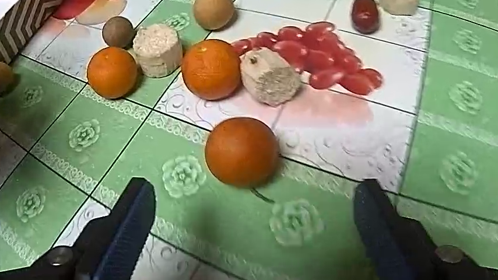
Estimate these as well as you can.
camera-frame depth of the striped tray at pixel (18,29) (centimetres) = 24.1
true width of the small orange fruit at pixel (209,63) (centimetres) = 3.0
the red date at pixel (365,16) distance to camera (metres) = 0.205
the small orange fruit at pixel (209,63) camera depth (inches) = 7.0
